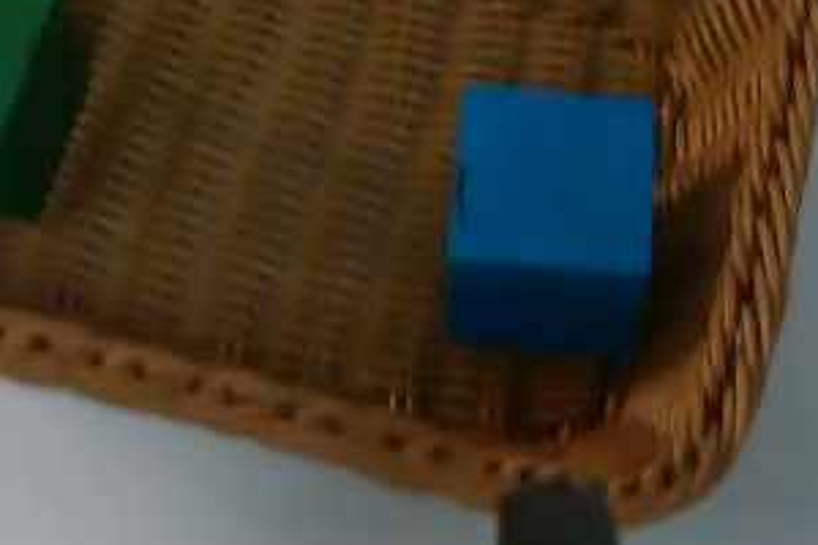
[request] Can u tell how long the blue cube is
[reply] It's 69 mm long.
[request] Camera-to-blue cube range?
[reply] About 404 mm.
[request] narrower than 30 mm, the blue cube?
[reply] no
